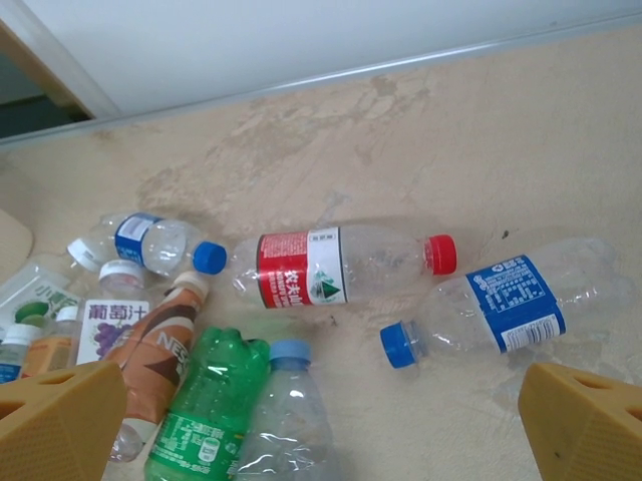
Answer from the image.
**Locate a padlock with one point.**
not in this picture

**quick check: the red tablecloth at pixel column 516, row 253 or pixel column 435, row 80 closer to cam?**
no red tablecloth in this image

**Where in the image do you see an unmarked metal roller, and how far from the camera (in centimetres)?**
not in view

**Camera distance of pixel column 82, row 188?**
57.2 centimeters

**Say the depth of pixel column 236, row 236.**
42.5 centimeters

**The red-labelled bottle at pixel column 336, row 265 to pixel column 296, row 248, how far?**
3.4 centimeters

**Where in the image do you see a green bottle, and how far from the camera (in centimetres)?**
column 206, row 411, 26.9 centimeters

